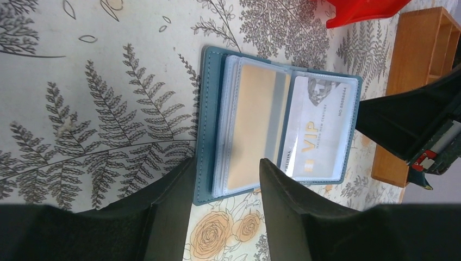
Would the tool's pointing direction hit within 1 inch of the wallet at (277, 115)? (yes/no)
=> No
Is the red plastic bin at (348, 13) within 2 inches of the gripper's line of approach? (yes/no)
=> No
Please estimate how far the red plastic bin at (348, 13) lies ahead of the gripper tips along its pointing axis. Report lengths in inches. No need to be exact. Reply in plain English.
=> Approximately 4 inches.
